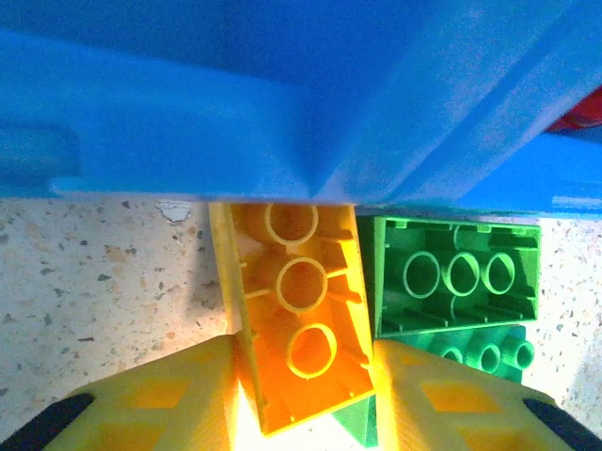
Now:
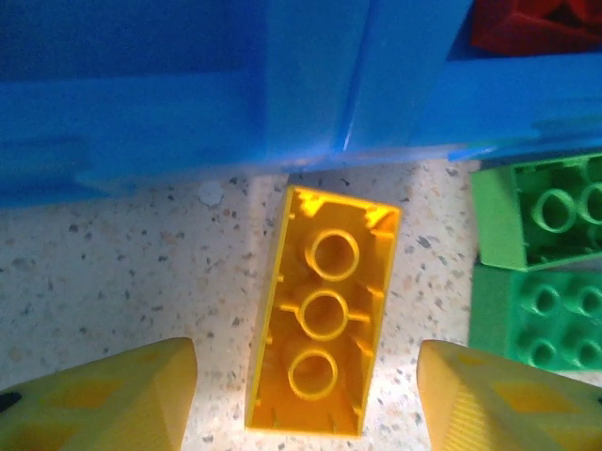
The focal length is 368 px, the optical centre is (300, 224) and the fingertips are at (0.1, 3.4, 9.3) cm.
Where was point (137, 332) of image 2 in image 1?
[54, 368]
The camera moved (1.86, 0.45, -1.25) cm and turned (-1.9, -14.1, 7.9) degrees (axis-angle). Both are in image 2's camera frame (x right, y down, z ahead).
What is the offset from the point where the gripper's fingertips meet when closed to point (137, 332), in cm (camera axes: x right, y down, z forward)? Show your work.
Same point in image 1: (54, 368)
Lens distortion: small
Corrected for the turn = (54, 368) rotated by (1.9, 14.1, -7.9) degrees = (188, 362)
Disparity in x = 188 - 137 = 51 px
Pixels from centre = 188 - 300 = -112 px
Depth = (focal length * move right - pixels from centre * move ahead) / disparity = (368 * 1.86 - (-112) * (-1.25)) / 51 = (684.48 - 140) / 51 = 544.48 / 51 = 10.7 cm
Right of the camera = (x - centre x) * depth / focal length = (137 - 300) * 10.7 / 368 = -4.7 cm
Down from the camera = (y - centre y) * depth / focal length = (332 - 224) * 10.7 / 368 = 3.1 cm
Offset = (right, down, depth) - fingertips = (-4.7, 3.1, 10.7) - (0.1, 3.4, 9.3) = (-4.8, -0.3, 1.4) cm
Would closing now pinch that exact spot? maybe
